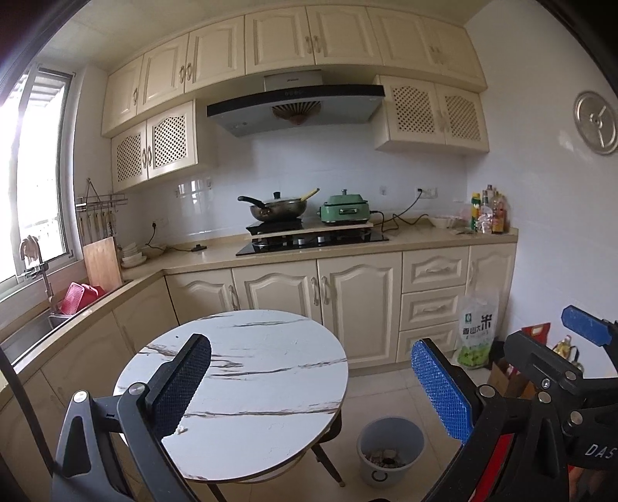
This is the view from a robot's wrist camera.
The point at <372, 285> sits 1122 mm from the camera.
Of the point at <383, 190> and the point at <194, 282>, the one with the larger depth is the point at <383, 190>.
The point at <121, 191> has a depth from the camera of 1173 mm.
Comparing the point at <177, 175> and the point at <158, 382>, the more distant object is the point at <177, 175>.
The z-distance from the camera to the point at <283, 146> is 1369 mm.
The real-world distance between the point at <383, 190> and the point at <121, 191> is approximately 1719 mm.
The distance of the point at <158, 382> from the point at <283, 146> is about 1536 mm.
